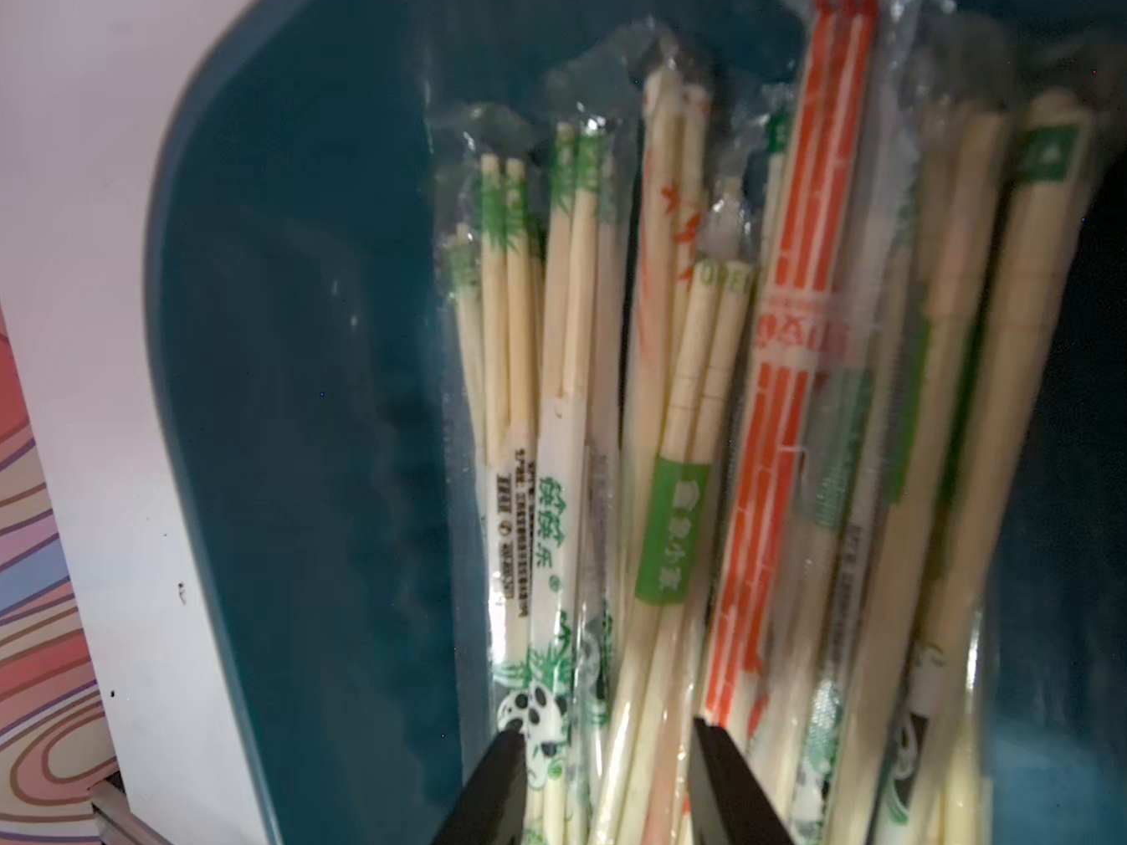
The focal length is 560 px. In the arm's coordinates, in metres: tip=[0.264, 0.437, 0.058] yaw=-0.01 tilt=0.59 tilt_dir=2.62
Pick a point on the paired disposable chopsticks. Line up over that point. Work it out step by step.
Paired disposable chopsticks: at (708, 371)
Going straight down, the gripper lands at: (691, 671)
Error right in the image ~ 0.002 m
Error up in the image ~ 0.059 m
Image right, in the arm's axes = (cos(yaw), sin(yaw)) = (cos(-0.01), sin(-0.01)) = (1.000, -0.010)
Image up, in the arm's axes = (-sin(yaw), cos(yaw)) = (0.010, 1.000)
Move = error right * image right + error up * image up = 0.002 * (1.000, -0.010) + 0.059 * (0.010, 1.000) = (0.003, 0.059) m
Goal = tip + move = (0.264, 0.437) + (0.003, 0.059) = (0.267, 0.496) m
Distance to move = sqrt(0.003**2 + 0.059**2) = 0.059 m
Lined up before the move (within 0.02 m)? 0.059 >= 0.02, so no
